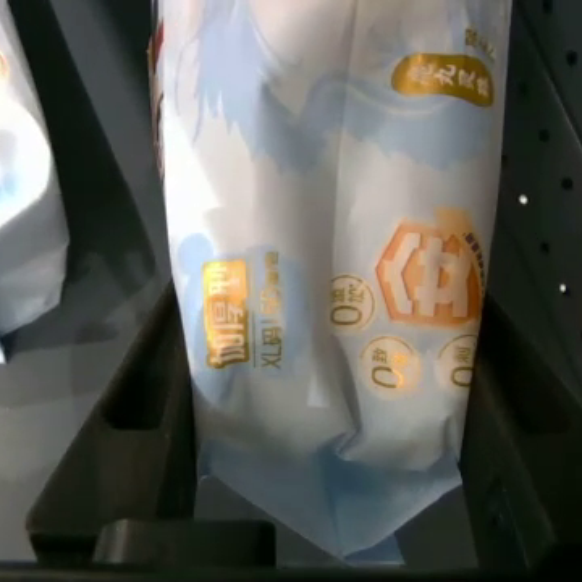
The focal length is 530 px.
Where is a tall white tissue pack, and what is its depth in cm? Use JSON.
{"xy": [330, 97], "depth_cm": 8.4}
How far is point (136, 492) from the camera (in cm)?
7.7
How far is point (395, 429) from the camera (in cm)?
10.1
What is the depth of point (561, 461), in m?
0.078
